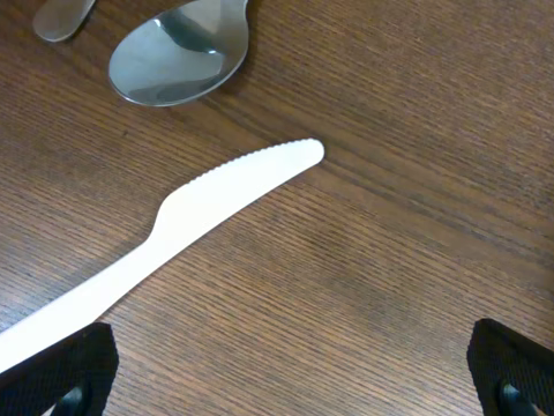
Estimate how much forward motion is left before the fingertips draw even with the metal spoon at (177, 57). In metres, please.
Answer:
0.090 m.
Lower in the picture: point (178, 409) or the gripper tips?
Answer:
Point (178, 409).
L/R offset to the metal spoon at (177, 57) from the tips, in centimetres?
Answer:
4.7 cm left.
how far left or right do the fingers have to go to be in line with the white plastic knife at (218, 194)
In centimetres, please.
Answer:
3.2 cm left.
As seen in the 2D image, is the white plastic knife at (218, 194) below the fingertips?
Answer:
No.
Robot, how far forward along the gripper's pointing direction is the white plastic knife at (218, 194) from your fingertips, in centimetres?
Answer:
7.6 cm.
